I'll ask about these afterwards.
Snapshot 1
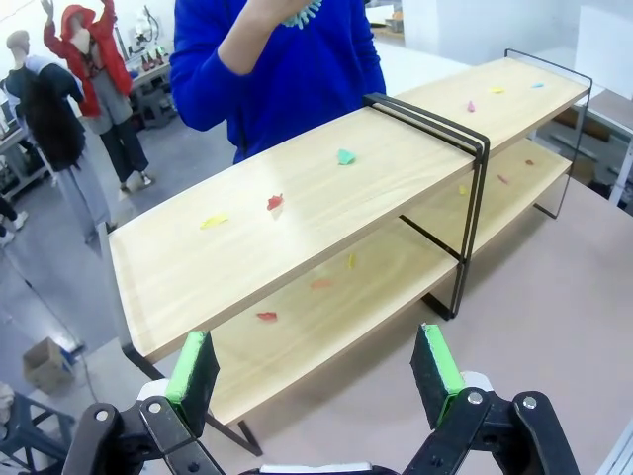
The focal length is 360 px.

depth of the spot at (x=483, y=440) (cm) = 8.7
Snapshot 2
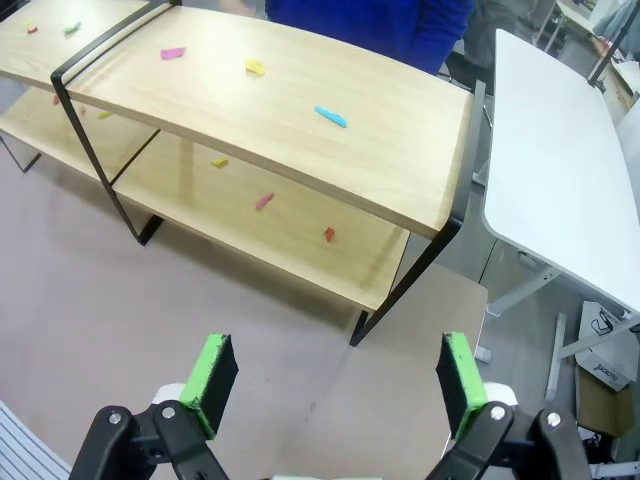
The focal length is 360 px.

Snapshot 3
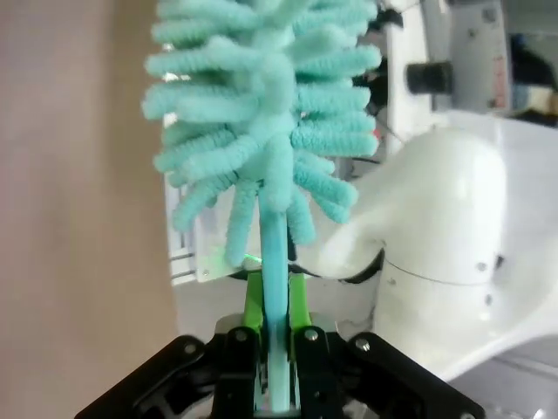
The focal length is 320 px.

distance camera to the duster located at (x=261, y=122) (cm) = 10.9
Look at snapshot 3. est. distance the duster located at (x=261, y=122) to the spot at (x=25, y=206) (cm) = 22.8
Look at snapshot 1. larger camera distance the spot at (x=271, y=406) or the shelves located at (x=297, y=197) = spot at (x=271, y=406)
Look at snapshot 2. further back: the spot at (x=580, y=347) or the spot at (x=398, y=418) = spot at (x=580, y=347)
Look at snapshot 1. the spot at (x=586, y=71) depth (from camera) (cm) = 143.6
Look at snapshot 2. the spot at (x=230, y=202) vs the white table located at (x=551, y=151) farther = white table located at (x=551, y=151)
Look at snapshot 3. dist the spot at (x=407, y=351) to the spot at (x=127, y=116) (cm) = 33.9
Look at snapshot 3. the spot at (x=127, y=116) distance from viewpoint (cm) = 25.4
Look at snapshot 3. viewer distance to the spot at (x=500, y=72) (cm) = 65.8
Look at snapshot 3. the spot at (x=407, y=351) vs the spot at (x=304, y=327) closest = spot at (x=304, y=327)
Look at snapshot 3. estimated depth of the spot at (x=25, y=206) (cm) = 20.4
